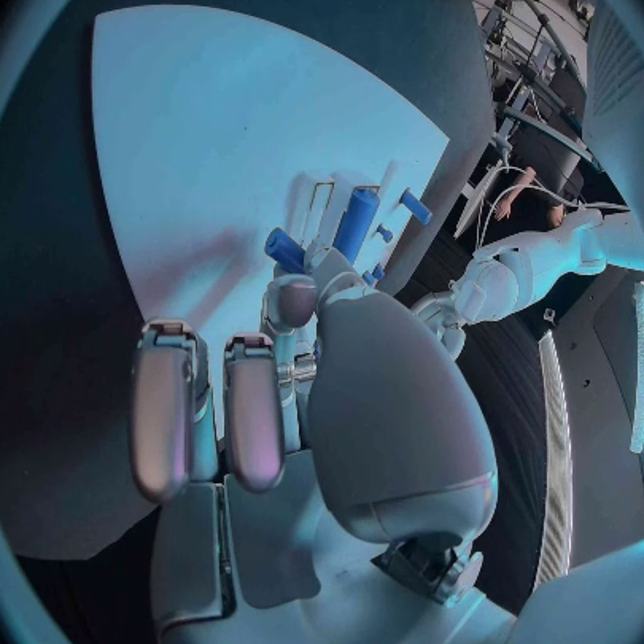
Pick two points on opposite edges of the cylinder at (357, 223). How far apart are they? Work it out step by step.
True span ≈ 2.3 cm
Opposite edges: (342, 217), (368, 228)
Span in pixels = √((368 - 342)² + (228 - 217)²) = 28 px
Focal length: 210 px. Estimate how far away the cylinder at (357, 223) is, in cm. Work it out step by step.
Distance = focal length · true span / span in pixels = 210 · 2.3 / 28 = 17.2 cm
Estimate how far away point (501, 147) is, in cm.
86.8
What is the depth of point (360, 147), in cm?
14.9
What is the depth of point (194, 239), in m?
0.10
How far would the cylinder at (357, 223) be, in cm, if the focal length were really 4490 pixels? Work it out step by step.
Distance = focal length · true span / span in pixels = 4490 · 2.3 / 28 = 368.8 cm
